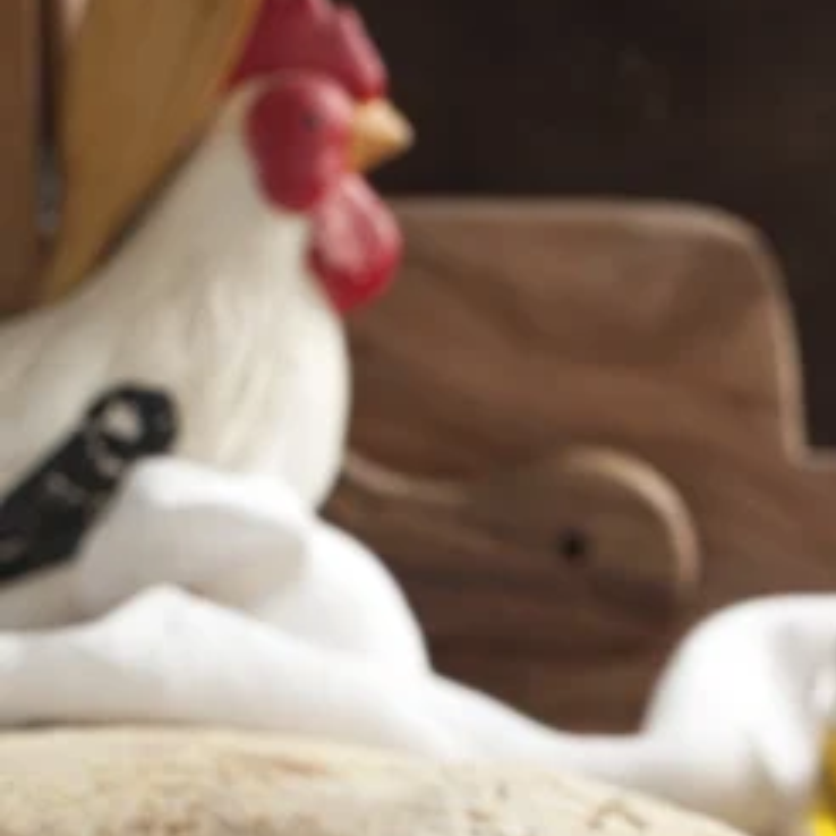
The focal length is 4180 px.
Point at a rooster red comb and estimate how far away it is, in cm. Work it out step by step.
Pixel: (310, 39)
Endpoints: (256, 18), (385, 69)
Size in the image = sqrt((385 - 256)**2 + (69 - 18)**2) = 139 px
Physical size ~ 3.2 cm
Depth = focal length * physical size / size in the image = 4180 * 3.2 / 139 = 96.2 cm
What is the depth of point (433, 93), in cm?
116.6
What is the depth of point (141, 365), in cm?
94.6
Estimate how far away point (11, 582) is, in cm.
94.7
